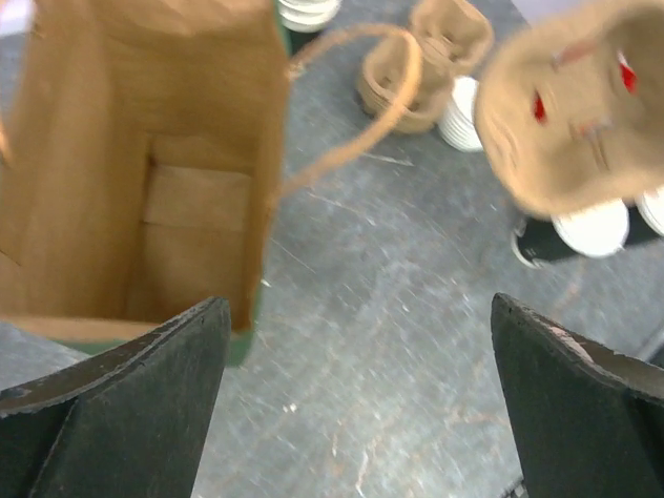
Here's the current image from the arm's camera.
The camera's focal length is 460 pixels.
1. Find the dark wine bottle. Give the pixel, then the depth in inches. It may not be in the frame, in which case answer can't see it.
can't see it
2. Is the distance from the camera to the spot at x=573, y=38 smaller than the distance from the camera to the spot at x=476, y=45? Reply YES or NO.
YES
3. Looking at this photo, would you say the green paper bag @ x=122, y=185 is nearer to the camera than the spot at x=308, y=195? Reply YES or NO. It may not be in the frame, in which case answer can't see it.
YES
4. How far from the spot at x=592, y=297 is the spot at x=369, y=294? Answer in inches.
12
